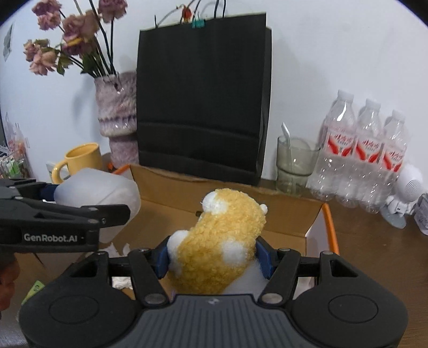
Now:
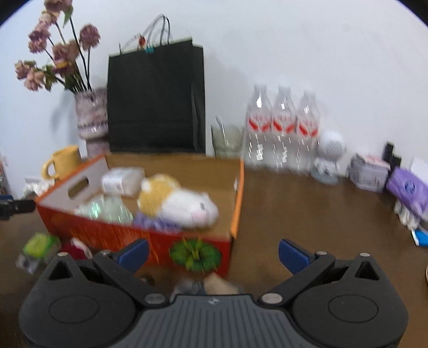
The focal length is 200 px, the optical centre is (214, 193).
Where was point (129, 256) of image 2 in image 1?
on the gripper
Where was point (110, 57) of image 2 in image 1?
[142, 31]
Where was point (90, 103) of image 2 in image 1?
[113, 91]
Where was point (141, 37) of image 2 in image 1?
[185, 8]
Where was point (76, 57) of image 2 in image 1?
[95, 32]
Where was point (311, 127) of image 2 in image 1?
[396, 160]
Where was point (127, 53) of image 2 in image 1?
[166, 26]
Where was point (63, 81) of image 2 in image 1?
[81, 62]
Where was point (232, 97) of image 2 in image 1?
[306, 102]
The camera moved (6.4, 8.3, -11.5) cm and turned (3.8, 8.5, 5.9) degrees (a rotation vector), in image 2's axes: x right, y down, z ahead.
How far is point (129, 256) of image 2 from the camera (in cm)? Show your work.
Match in image 1: it moves with the camera, so can't triangulate
Estimated depth ≈ 10.0 cm
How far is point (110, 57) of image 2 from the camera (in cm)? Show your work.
Match in image 1: (142, 31)
Lens distortion: too large to triangulate
Estimated depth ≈ 38.1 cm
